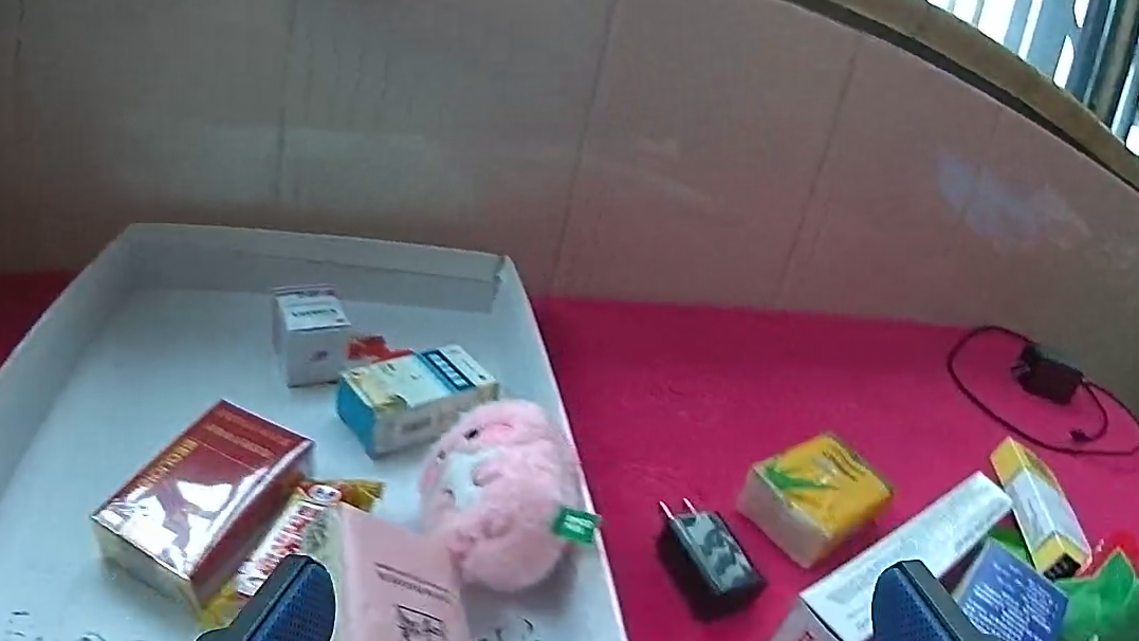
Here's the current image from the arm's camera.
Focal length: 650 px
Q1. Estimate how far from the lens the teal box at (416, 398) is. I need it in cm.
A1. Roughly 28.0 cm from the viewpoint.

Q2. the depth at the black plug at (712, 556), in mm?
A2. It's about 257 mm away.

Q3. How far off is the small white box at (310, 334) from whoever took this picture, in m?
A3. Close to 0.292 m.

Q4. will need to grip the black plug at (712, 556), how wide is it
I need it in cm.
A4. Somewhere near 3.2 cm.

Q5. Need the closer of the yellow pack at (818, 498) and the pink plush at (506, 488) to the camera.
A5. the pink plush

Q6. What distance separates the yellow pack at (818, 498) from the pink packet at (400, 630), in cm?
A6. It comes to 19.9 cm.

